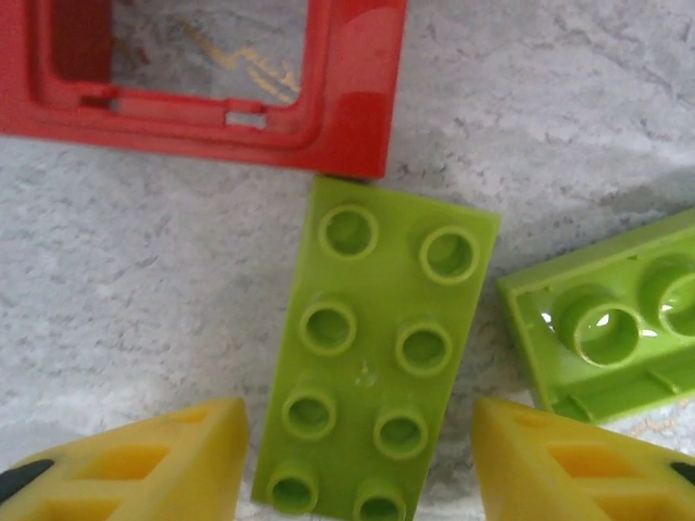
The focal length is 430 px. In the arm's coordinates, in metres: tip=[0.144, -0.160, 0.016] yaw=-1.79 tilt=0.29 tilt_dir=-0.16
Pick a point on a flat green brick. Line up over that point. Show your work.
Flat green brick: pixel (375, 359)
Going straight down, the gripper lands at: (358, 421)
Error right in the picture ≈ 0.004 m
Error up in the picture ≈ 0.020 m
Picture right, in the arm's axes = (cos(yaw), sin(yaw)) = (cos(-1.79), sin(-1.79)) = (-0.217, -0.976)
Picture up, in the arm's axes = (-sin(yaw), cos(yaw)) = (0.976, -0.217)
Move = error right × picture right + error up × picture up = 0.004 × (-0.217, -0.976) + 0.020 × (0.976, -0.217) = (0.019, -0.008) m
Target = tip + move = (0.144, -0.160) + (0.019, -0.008) = (0.163, -0.168) m
Distance to move = √(0.019² + (-0.008)²) = 0.021 m
Lined up before the move (within 0.02 m)? 0.021 ≥ 0.02, so no
